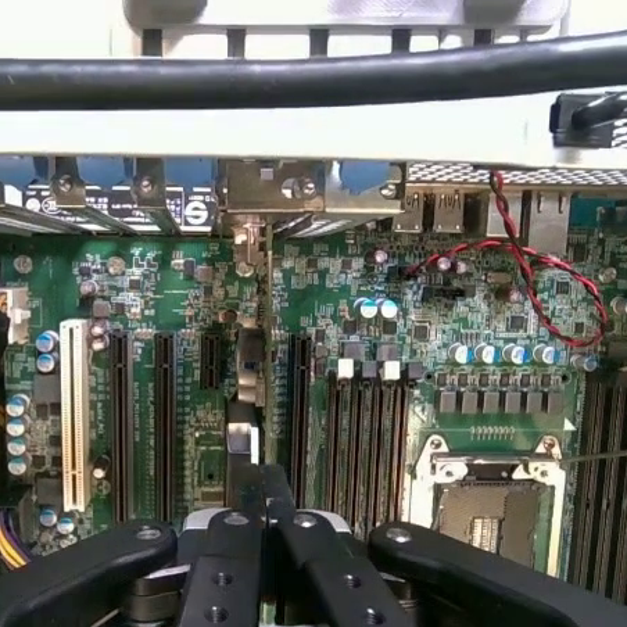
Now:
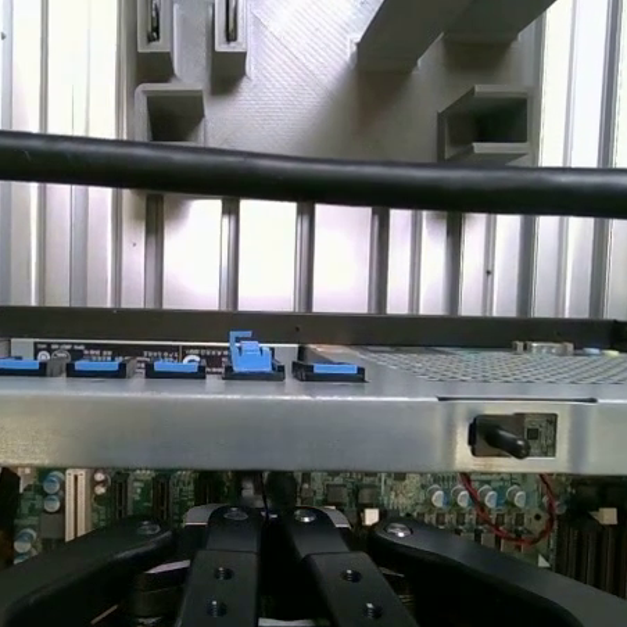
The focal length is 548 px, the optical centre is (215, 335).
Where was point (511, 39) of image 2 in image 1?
out of view
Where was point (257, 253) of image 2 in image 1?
hidden
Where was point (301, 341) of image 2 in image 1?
hidden
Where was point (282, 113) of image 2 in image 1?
out of view
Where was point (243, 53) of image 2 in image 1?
out of view
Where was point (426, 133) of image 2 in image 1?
out of view
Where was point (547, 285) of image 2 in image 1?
hidden
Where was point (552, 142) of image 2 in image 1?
out of view
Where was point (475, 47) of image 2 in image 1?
out of view
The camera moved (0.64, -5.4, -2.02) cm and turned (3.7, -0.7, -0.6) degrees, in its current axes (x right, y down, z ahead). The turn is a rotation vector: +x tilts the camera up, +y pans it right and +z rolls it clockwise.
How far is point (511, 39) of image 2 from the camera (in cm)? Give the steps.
In image 1: out of view, so can't triangulate
Depth ≈ 27.3 cm
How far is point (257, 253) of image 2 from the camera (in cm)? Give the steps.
In image 1: hidden, so can't triangulate
Depth ≈ 28.6 cm
